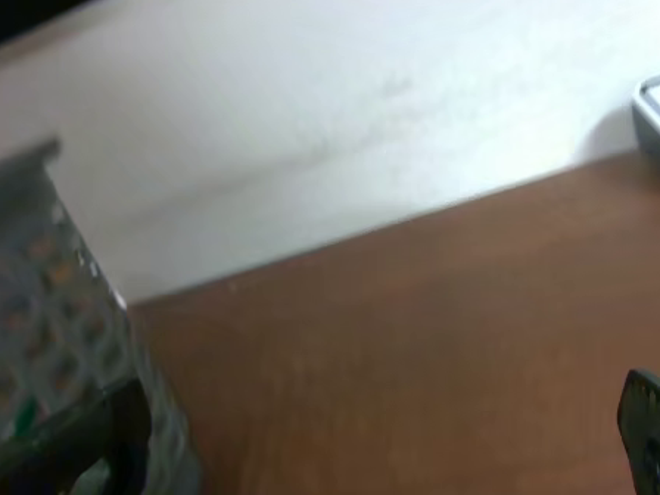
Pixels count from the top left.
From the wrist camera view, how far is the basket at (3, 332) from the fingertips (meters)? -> Measured at the fingertips, my distance to the basket at (3, 332) is 0.253 metres.
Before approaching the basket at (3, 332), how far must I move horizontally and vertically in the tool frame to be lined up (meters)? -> Aligning the claw with the basket at (3, 332) in gripper coordinates takes 0.201 metres to the left and 0.085 metres down.
